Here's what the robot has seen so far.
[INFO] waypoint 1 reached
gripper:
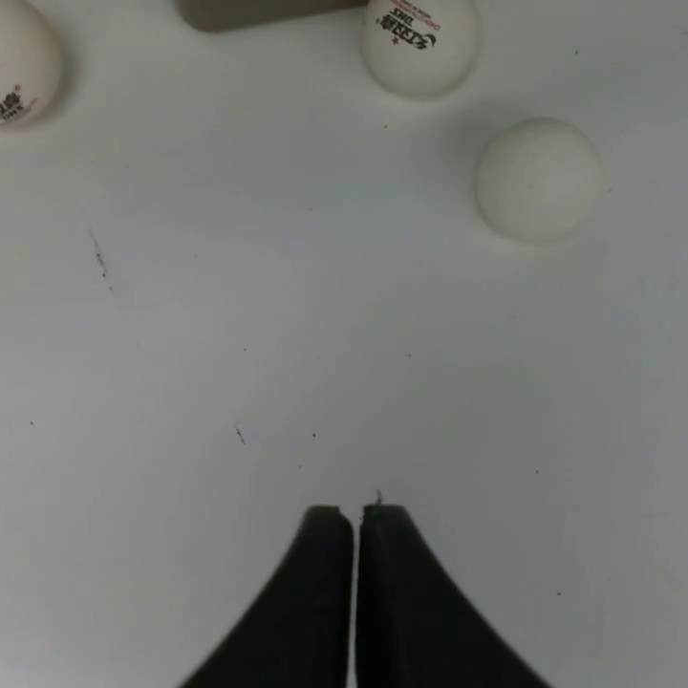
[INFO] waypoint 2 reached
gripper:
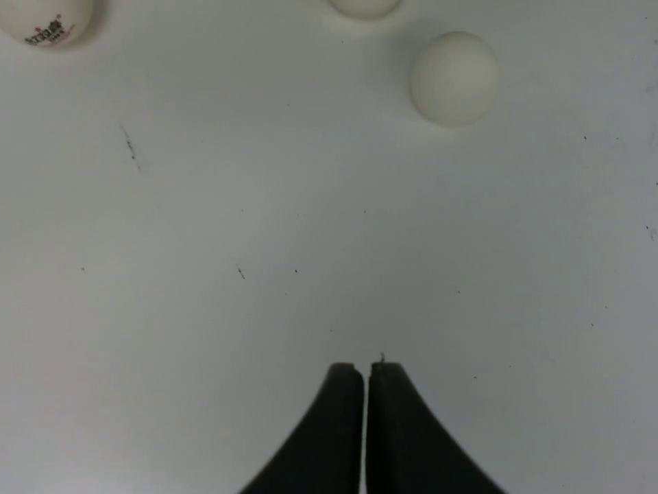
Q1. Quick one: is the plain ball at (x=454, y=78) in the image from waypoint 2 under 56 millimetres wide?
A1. Yes.

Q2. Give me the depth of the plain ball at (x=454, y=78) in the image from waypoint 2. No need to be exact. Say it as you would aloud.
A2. Two hundred sixty-seven millimetres.

